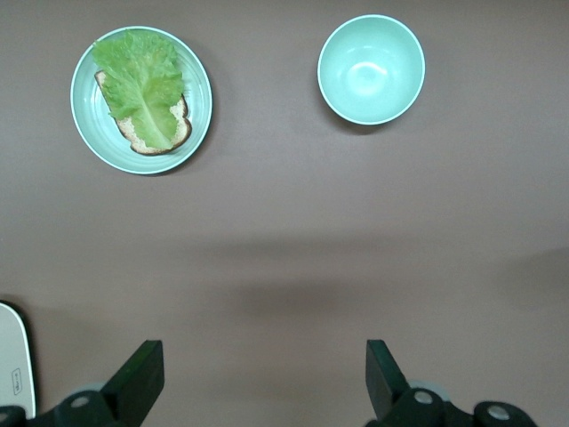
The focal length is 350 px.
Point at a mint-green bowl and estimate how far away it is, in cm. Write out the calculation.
Position in the image: (372, 58)
Edges: (317, 69), (424, 69)
Size in the image = 424 - 317 = 107 px
Real size ≈ 13.4 cm
Depth = focal length * real size / size in the image = 350 * 13.4 / 107 = 43.8 cm
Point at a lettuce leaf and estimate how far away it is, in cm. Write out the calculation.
Position in the image: (143, 84)
Edges: (128, 30), (159, 147)
Size in the image = sqrt((159 - 128)^2 + (147 - 30)^2) = 121 px
Real size ≈ 16.5 cm
Depth = focal length * real size / size in the image = 350 * 16.5 / 121 = 47.7 cm
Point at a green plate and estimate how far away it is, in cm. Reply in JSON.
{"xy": [98, 128], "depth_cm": 49.2}
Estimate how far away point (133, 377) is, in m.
0.122
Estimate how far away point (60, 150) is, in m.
0.511
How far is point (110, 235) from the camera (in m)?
0.525
